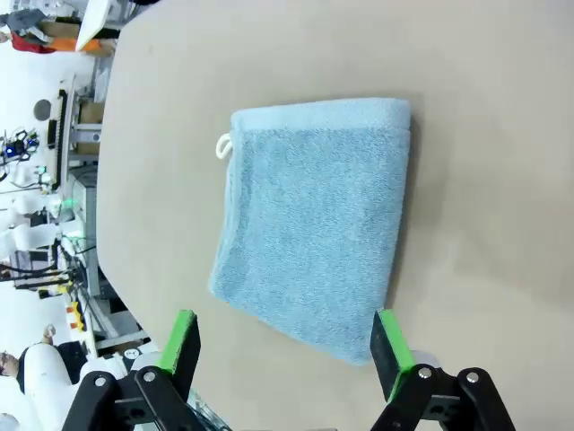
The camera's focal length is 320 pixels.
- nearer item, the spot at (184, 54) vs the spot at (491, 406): The spot at (491, 406)
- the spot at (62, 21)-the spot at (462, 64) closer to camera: The spot at (462, 64)
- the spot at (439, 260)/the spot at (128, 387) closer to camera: The spot at (128, 387)
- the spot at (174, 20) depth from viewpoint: 41 cm
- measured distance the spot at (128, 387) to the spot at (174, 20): 50 cm
